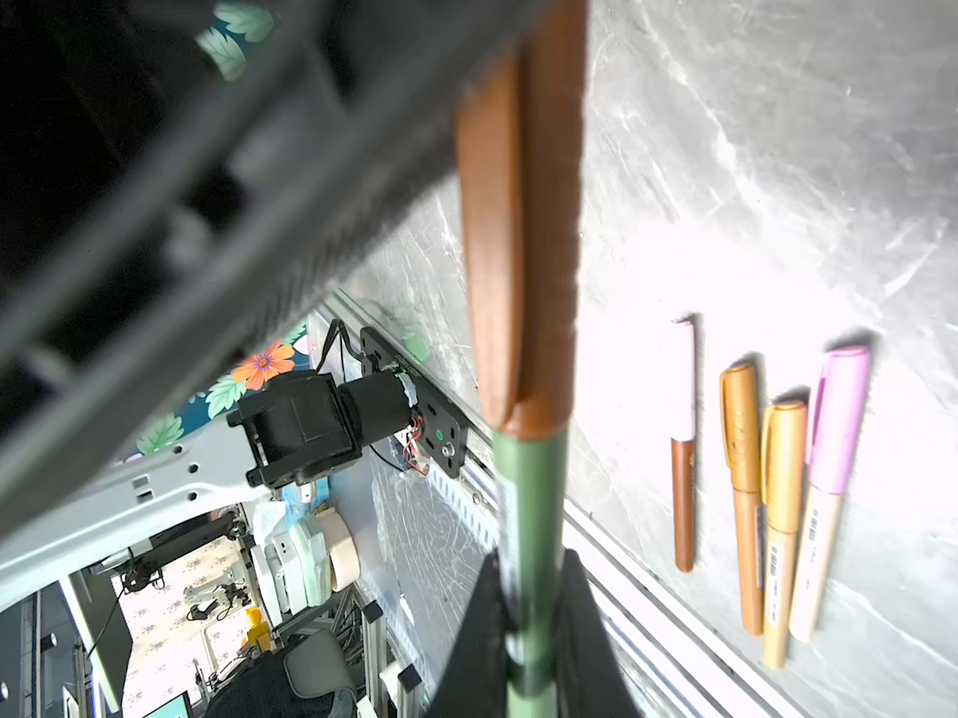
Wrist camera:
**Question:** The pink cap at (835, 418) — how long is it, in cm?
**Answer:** close to 5.8 cm

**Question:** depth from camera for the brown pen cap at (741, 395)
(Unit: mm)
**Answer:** I'd estimate 189 mm.

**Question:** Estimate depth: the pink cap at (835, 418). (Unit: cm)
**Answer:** I'd estimate 16.4 cm.

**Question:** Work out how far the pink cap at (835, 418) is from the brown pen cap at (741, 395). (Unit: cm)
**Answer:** Roughly 3.6 cm.

